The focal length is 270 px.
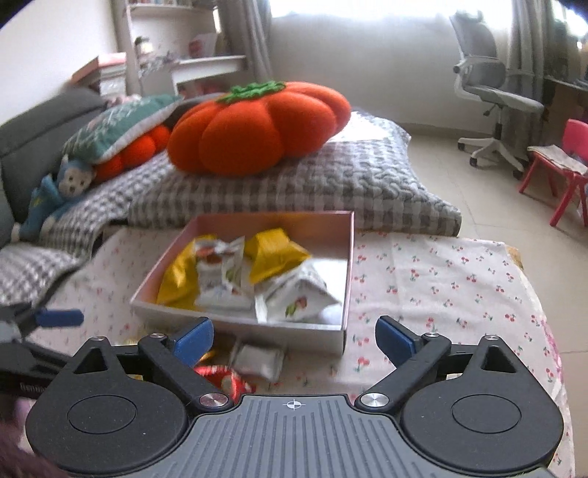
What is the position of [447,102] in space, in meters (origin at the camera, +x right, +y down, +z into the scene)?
(1.190, -1.184, 1.662)

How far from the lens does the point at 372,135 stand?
0.596 metres

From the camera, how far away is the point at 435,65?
1513 millimetres

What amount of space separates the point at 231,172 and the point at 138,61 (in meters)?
1.426

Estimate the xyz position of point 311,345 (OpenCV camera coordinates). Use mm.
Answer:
(15, 88, 254)

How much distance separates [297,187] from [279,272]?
0.181 meters

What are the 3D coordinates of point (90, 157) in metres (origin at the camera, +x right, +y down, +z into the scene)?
(-0.544, -0.255, 0.546)

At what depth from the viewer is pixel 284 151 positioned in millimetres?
426

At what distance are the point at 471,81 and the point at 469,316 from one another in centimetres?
171.0

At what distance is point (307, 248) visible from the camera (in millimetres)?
396

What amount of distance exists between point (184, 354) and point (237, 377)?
156mm

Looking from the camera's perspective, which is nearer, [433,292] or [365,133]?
[433,292]

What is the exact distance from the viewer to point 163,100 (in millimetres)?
711

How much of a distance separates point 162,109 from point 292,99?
54.1 centimetres

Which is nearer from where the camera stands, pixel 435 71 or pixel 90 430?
pixel 90 430

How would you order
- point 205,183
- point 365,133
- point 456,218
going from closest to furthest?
point 456,218
point 205,183
point 365,133

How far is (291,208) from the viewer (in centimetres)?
43.8

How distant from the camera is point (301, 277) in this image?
0.279 meters

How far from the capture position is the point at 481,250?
0.348 metres

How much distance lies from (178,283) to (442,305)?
311mm

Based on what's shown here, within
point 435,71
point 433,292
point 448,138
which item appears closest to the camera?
point 433,292

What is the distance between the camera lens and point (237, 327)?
0.847 ft

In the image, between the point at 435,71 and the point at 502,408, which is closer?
the point at 502,408
